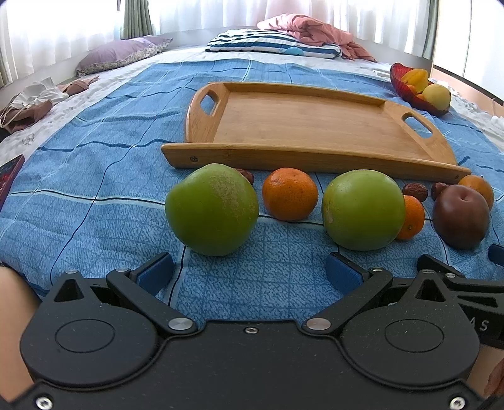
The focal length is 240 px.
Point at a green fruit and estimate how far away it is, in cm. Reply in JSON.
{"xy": [211, 210], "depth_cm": 12.3}
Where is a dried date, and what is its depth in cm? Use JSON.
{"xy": [415, 191], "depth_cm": 18.5}
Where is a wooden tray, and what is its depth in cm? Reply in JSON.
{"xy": [303, 125], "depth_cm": 29.3}
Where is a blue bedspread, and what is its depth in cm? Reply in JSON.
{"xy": [94, 176], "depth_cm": 20.9}
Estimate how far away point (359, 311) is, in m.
0.065
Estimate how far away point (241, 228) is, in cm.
13.2
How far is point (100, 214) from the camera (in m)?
0.173
